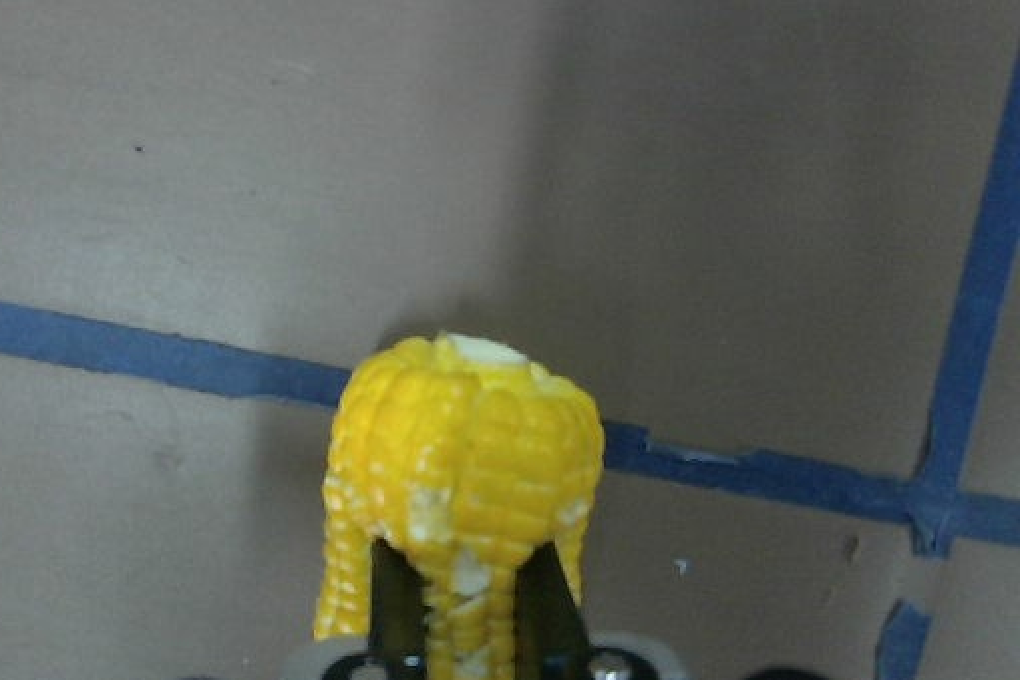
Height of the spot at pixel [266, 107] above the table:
0.0 centimeters
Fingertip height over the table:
2.7 centimeters
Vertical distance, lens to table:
18.1 centimeters
